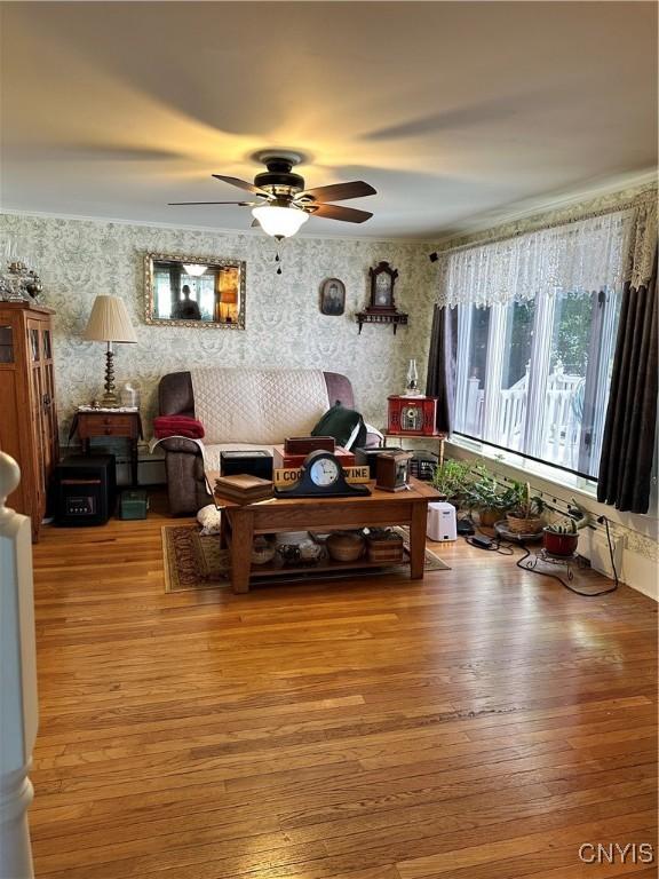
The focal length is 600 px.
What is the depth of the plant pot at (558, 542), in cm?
379.9
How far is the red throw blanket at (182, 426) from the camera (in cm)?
471.5
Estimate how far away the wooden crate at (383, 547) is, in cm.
361.3
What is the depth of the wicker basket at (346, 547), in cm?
361.9
